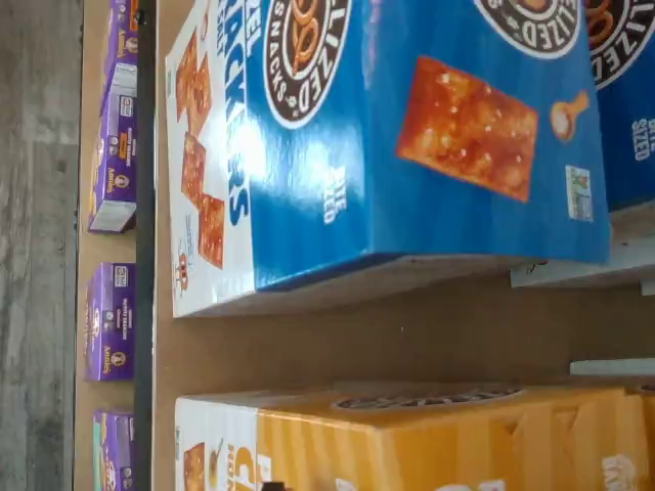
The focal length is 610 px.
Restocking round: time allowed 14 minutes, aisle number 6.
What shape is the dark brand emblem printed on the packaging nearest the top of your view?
The emblem is round, with lettering running around its edge.

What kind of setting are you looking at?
You are looking at shelves stocked with packaged goods, as in a shop.

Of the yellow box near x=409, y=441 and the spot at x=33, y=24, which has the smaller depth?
the yellow box near x=409, y=441

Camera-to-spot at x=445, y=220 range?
The spot at x=445, y=220 sits about 13.4 centimetres away.

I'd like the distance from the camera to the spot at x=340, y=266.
The depth is 14.7 centimetres.

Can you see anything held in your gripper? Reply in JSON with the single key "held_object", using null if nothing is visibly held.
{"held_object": null}

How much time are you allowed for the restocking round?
You are allowed 14 minutes for the restocking round.

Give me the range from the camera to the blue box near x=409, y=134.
The camera is 13.5 centimetres from the blue box near x=409, y=134.

